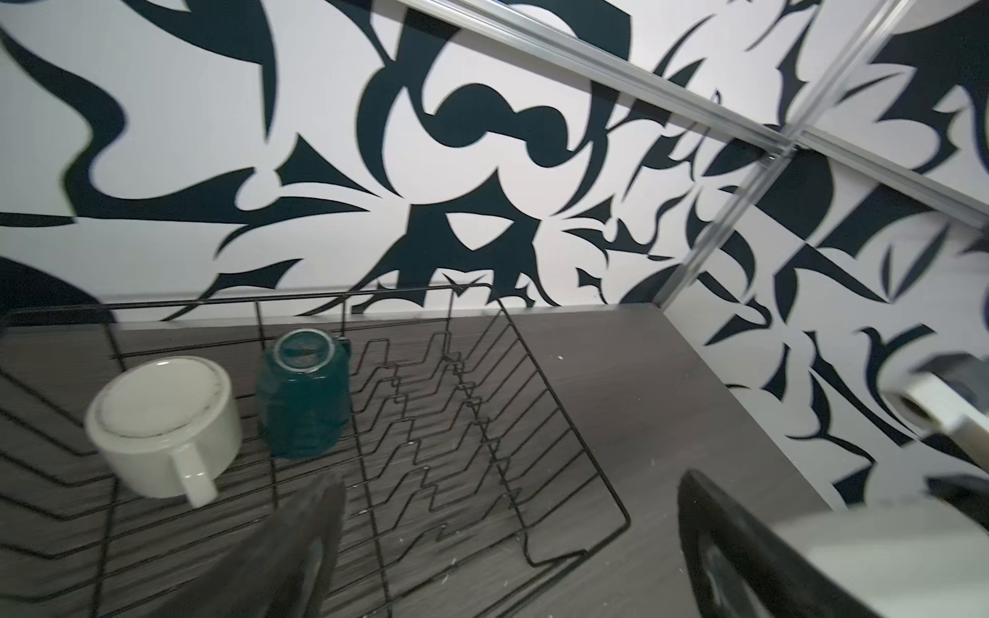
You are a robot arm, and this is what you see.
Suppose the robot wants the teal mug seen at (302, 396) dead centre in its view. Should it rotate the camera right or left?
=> left
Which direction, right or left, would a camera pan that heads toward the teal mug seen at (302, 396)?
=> left
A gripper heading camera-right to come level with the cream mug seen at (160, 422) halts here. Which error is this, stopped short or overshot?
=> overshot
